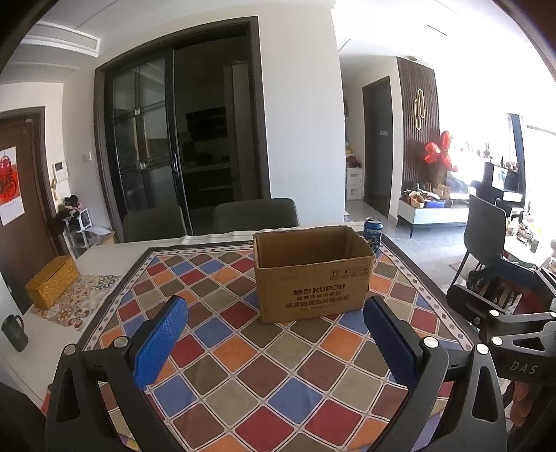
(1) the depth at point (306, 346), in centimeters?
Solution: Maybe 37.5 cm.
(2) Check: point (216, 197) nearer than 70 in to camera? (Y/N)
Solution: N
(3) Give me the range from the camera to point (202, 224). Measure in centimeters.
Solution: 293.4 cm.
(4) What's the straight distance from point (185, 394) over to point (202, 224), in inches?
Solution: 111.8 in
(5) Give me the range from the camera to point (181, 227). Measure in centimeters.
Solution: Roughly 98.4 cm.
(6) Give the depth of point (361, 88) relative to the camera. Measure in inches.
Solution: The depth is 109.5 in.
